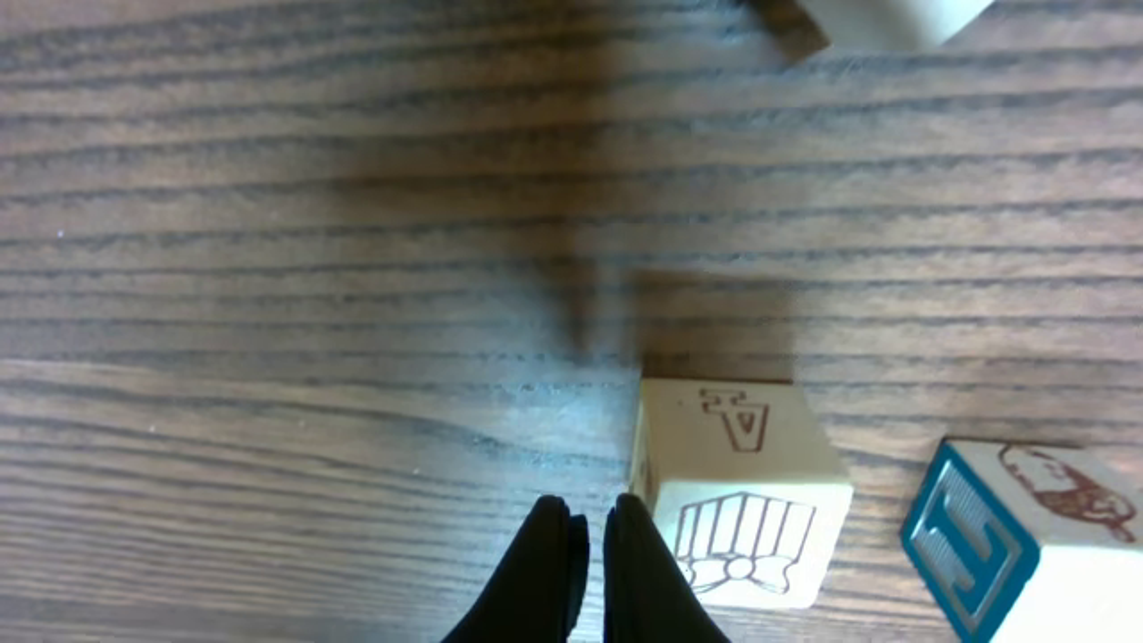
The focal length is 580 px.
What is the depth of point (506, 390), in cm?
11.6
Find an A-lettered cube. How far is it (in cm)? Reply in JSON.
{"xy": [740, 481], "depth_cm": 8.8}
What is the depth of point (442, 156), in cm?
9.6
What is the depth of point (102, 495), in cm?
13.3
